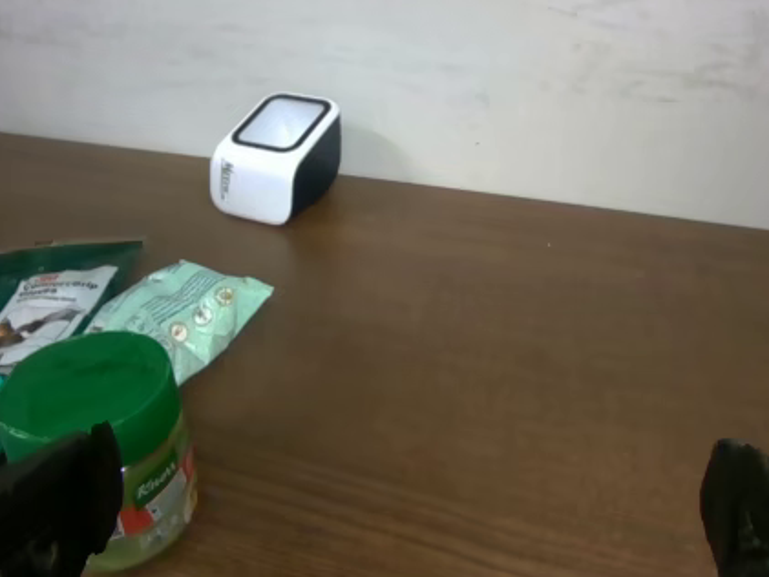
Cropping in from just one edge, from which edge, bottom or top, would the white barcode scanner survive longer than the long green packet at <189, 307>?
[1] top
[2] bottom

[2] bottom

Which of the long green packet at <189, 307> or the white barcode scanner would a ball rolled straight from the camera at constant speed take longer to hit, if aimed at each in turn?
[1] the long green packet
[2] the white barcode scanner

[2] the white barcode scanner

